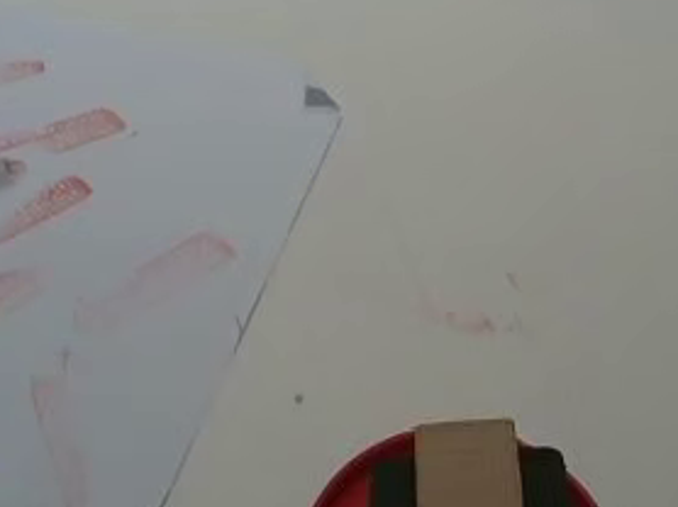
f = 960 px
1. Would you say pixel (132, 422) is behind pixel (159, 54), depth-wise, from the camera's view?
No
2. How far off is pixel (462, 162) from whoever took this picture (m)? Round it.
0.28
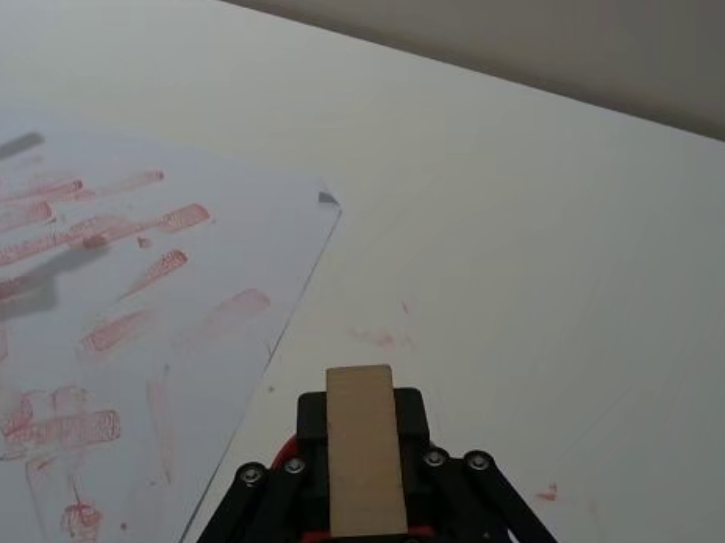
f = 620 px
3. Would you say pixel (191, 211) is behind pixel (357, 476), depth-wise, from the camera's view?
Yes
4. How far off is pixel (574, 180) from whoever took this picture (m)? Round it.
0.31
